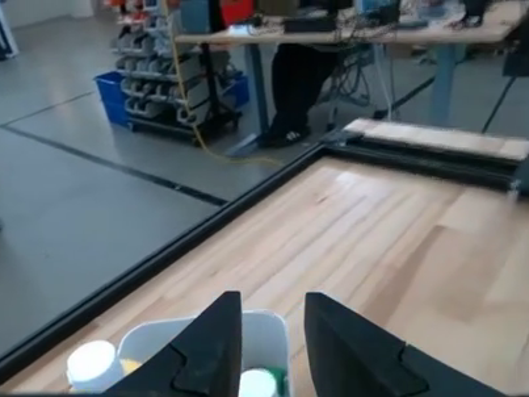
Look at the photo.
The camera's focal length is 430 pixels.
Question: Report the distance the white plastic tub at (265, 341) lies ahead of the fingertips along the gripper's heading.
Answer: ~21.1 centimeters.

